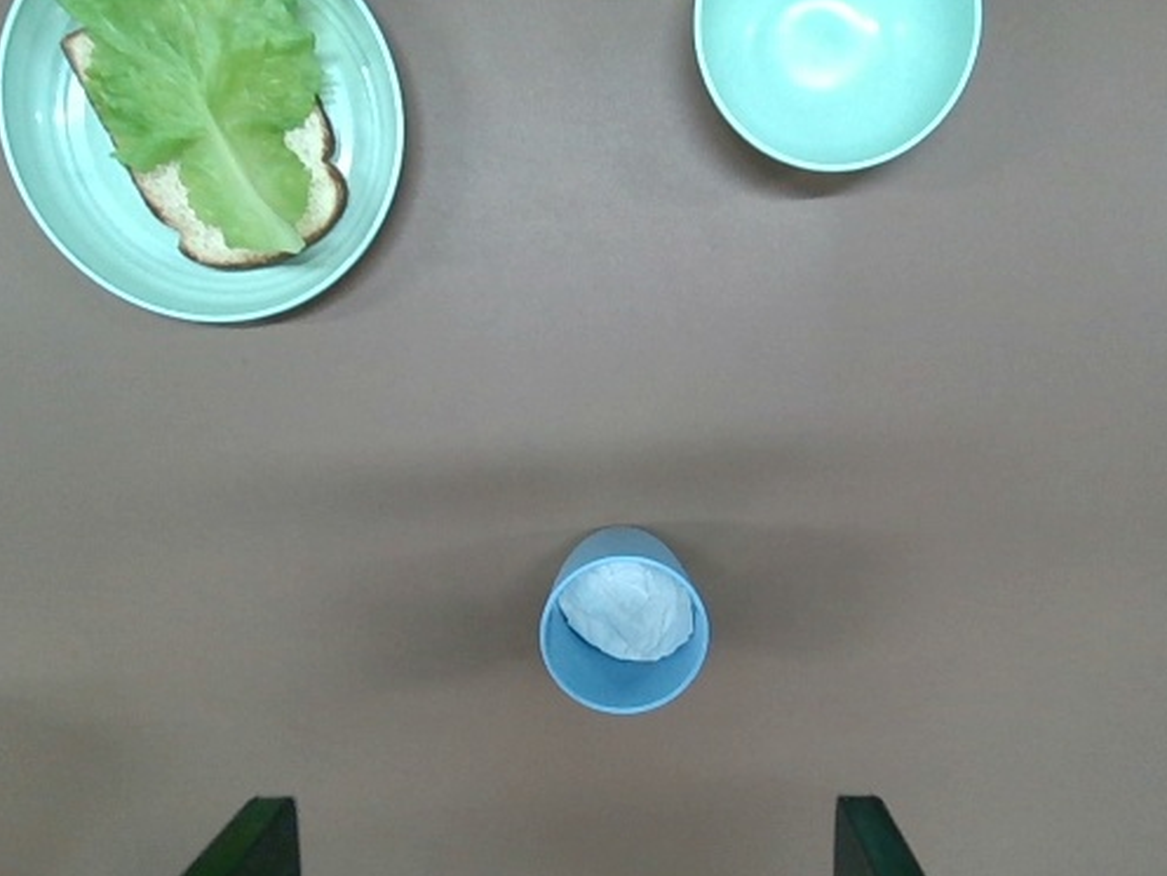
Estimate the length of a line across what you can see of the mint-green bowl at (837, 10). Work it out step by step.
True size: about 13.5 cm
Opposite edges: (696, 35), (977, 35)
Apparent size = 977 - 696 = 281 px
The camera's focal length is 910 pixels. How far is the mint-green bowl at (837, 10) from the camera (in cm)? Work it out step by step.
Distance from the camera = focal length * true size / apparent size = 910 * 13.5 / 281 = 43.7 cm
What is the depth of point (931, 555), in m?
0.534
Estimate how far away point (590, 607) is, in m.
0.489
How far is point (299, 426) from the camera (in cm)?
50.9
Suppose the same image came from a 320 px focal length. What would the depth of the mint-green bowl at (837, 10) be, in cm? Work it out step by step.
Distance from the camera = focal length * true size / apparent size = 320 * 13.5 / 281 = 15.4 cm
